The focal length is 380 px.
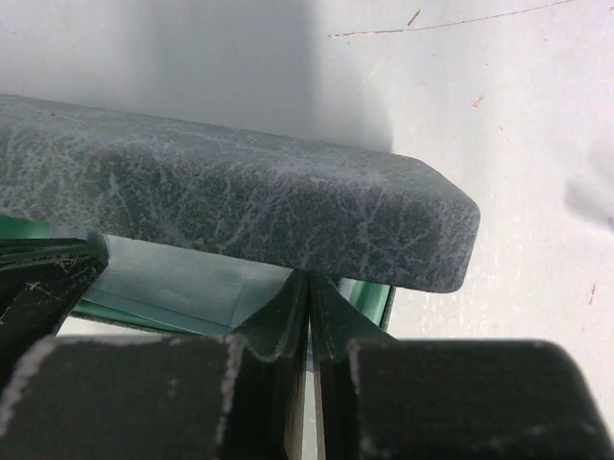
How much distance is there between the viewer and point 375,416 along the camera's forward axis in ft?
0.101

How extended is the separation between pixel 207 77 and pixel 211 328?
9.9cm

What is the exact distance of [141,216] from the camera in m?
0.067

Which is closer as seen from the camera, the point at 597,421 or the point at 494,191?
the point at 597,421

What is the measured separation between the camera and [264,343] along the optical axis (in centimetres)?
7.6

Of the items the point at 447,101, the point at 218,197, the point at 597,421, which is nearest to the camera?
the point at 597,421

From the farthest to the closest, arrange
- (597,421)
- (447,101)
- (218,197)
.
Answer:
1. (447,101)
2. (218,197)
3. (597,421)

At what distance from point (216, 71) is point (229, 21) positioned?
0.060 ft

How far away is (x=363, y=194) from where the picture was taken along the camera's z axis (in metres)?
0.064

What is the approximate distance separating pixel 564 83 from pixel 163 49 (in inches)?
5.82

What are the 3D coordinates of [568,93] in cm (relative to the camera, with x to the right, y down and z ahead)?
(9.2, -5.0, 13.3)

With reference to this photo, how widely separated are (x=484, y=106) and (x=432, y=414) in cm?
13.3

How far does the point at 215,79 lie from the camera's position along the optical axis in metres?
0.142

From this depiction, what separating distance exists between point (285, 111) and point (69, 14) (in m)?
0.090

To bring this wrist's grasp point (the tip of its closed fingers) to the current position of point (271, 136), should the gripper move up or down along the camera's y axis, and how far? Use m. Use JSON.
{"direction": "up", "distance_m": 0.048}

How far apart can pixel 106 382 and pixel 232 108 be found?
5.01 inches

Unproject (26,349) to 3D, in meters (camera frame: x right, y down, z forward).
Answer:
(-0.097, 0.040, 0.126)

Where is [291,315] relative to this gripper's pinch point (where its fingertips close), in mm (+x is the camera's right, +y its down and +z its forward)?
(-4, 4, -56)

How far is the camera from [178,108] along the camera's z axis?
0.477 feet

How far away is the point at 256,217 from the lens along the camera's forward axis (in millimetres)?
66

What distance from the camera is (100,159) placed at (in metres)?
0.066

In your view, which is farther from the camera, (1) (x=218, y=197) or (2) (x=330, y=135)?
(2) (x=330, y=135)

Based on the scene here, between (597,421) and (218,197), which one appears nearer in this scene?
(597,421)

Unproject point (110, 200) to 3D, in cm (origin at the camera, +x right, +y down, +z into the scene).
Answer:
(-3.6, -0.6, 6.7)

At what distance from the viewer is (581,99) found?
5.25 inches

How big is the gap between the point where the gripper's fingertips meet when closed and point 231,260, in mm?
32

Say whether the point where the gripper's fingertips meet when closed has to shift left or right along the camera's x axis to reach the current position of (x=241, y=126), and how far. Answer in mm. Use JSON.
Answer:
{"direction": "left", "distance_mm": 26}
